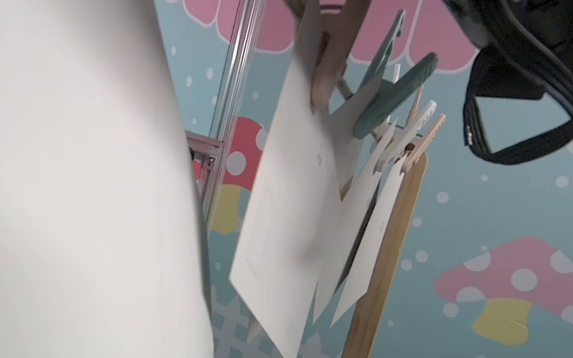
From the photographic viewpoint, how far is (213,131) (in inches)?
35.65

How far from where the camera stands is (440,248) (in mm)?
765

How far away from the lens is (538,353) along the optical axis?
2.316ft

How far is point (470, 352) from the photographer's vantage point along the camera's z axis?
73.5 centimetres

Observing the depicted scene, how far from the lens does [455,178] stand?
2.515ft

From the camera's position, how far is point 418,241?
777mm

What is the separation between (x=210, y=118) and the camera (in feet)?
2.941

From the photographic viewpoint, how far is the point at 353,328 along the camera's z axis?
0.489 meters

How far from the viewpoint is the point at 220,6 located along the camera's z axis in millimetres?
851
